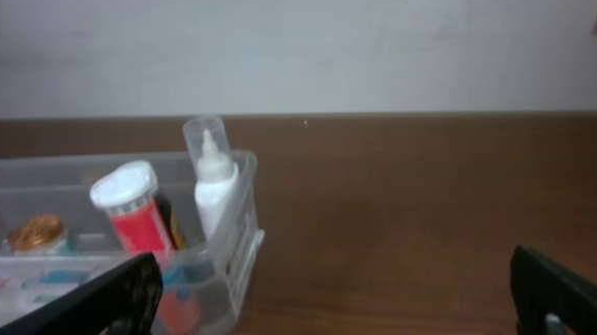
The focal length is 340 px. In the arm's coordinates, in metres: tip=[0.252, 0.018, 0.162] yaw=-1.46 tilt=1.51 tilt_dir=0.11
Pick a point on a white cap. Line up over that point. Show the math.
White cap: pixel (125, 184)
Where the gripper would land: below the image
Gap right in the image ≈ -0.160 m
Gap up in the image ≈ 0.151 m
Image right, in the arm's axes = (cos(yaw), sin(yaw)) = (cos(-1.46), sin(-1.46)) = (0.111, -0.994)
Image up, in the arm's axes = (-sin(yaw), cos(yaw)) = (0.994, 0.111)
Move = gap right * image right + gap up * image up = -0.160 * (0.111, -0.994) + 0.151 * (0.994, 0.111) = (0.132, 0.176) m
New position = tip + move = (0.252, 0.018) + (0.132, 0.176) = (0.384, 0.194) m
Length of the move = sqrt(0.132^2 + 0.176^2) = 0.220 m
Lined up before the move (within 0.02 m)? 0.220 >= 0.02, so no
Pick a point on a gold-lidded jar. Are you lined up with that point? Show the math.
Gold-lidded jar: pixel (38, 237)
Where the gripper would land: below the image
Gap right in the image ≈ -0.270 m
Gap up in the image ≈ 0.162 m
Image right, in the arm's axes = (cos(yaw), sin(yaw)) = (cos(-1.46), sin(-1.46)) = (0.111, -0.994)
Image up, in the arm's axes = (-sin(yaw), cos(yaw)) = (0.994, 0.111)
Move = gap right * image right + gap up * image up = -0.270 * (0.111, -0.994) + 0.162 * (0.994, 0.111) = (0.131, 0.286) m
New position = tip + move = (0.252, 0.018) + (0.131, 0.286) = (0.383, 0.304) m
Length of the move = sqrt(0.131^2 + 0.286^2) = 0.315 m
Lined up (within 0.02 m)? 0.315 >= 0.02, so no
